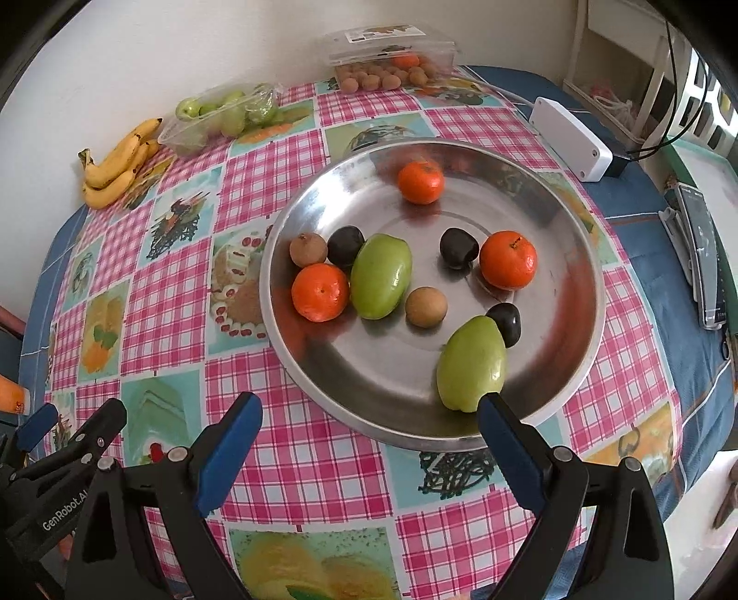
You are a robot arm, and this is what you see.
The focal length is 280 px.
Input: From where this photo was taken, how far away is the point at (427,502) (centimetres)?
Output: 13.9cm
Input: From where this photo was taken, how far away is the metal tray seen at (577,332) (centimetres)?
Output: 14.6cm
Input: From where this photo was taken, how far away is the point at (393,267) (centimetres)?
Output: 16.3cm
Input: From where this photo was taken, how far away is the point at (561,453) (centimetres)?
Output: 6.3cm
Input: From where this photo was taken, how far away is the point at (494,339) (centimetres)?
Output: 14.0cm
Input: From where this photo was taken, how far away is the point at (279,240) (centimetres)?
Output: 18.4cm
